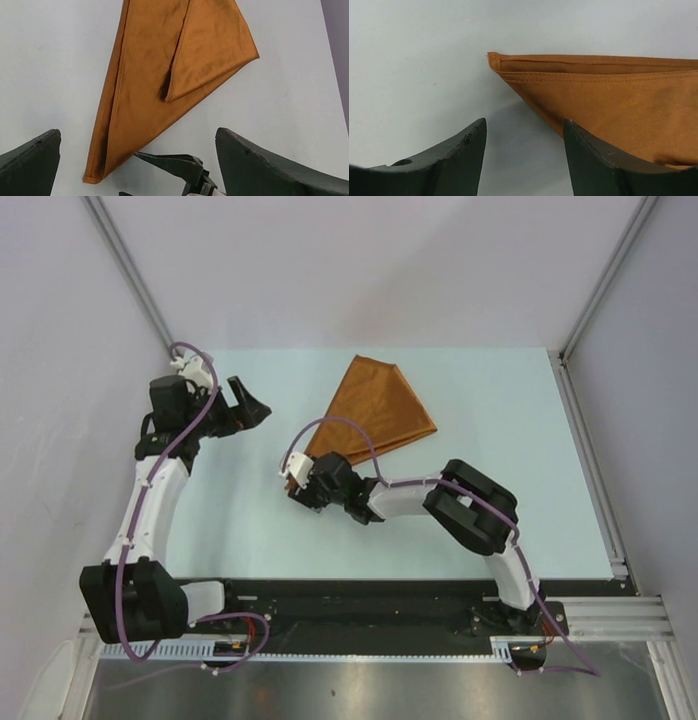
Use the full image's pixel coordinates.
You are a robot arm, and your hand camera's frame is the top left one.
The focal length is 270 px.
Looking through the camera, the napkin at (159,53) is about 442mm away.
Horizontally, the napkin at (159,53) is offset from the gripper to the right.
